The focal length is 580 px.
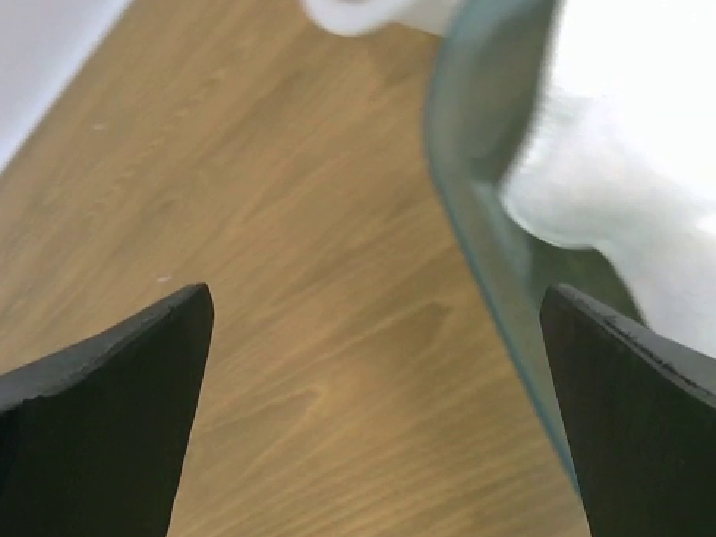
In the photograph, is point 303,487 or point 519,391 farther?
point 303,487

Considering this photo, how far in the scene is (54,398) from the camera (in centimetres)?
8.1

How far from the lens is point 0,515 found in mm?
71

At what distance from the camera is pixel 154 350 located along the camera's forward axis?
0.113 m

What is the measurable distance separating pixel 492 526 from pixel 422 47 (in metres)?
0.300

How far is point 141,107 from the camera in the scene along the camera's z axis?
0.576 m

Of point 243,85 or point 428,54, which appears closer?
point 428,54

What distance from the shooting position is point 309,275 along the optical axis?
1.318 feet

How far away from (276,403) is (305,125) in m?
0.207

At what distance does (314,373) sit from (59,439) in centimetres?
30.3

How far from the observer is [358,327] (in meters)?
0.370

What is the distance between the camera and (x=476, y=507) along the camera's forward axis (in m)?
0.302

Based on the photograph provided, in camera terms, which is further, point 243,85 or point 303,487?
point 243,85

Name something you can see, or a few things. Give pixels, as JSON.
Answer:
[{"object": "bin", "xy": [461, 202]}]

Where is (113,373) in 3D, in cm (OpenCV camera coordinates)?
(-4.2, 1.8, 9.7)

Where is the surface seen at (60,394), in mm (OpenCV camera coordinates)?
(-43, 18, 83)

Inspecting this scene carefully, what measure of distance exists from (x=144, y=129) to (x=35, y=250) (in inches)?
8.20

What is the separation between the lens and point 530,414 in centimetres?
29.5
